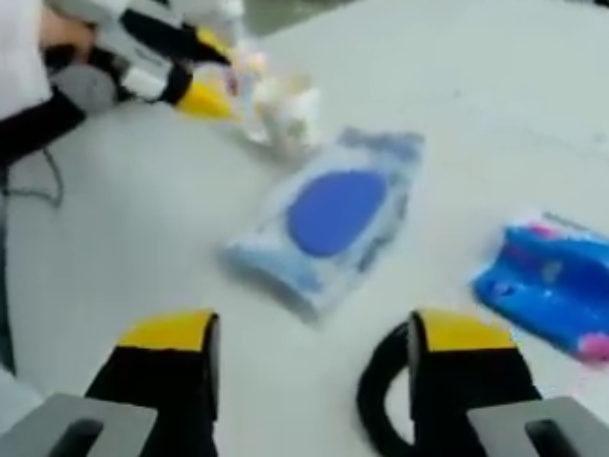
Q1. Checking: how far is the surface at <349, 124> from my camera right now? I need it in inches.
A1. 18.7

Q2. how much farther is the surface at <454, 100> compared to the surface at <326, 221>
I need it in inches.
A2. 4.5

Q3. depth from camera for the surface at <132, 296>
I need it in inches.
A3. 13.5

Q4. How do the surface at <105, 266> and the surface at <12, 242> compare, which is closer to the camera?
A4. surface at <105, 266>

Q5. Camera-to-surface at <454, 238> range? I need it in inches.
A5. 12.5

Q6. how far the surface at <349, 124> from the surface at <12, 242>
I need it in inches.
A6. 19.1

